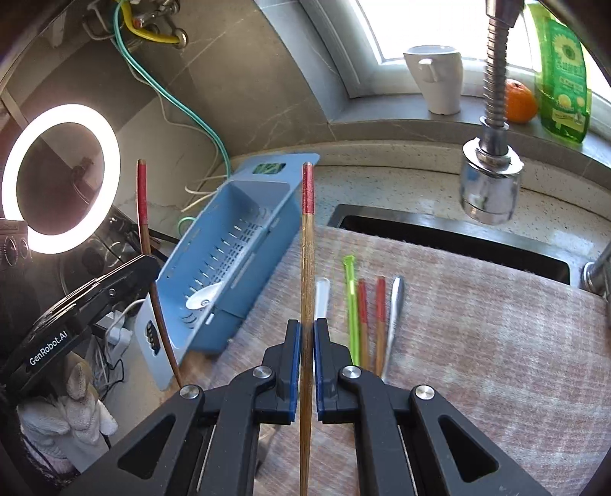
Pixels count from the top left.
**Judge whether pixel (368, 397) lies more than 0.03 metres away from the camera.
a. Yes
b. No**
a.

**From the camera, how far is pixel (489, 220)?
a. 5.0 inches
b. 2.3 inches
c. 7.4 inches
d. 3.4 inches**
a.

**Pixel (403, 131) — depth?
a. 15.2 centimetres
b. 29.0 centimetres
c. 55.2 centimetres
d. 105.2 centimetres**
b.

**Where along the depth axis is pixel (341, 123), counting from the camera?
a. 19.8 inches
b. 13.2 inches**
b.

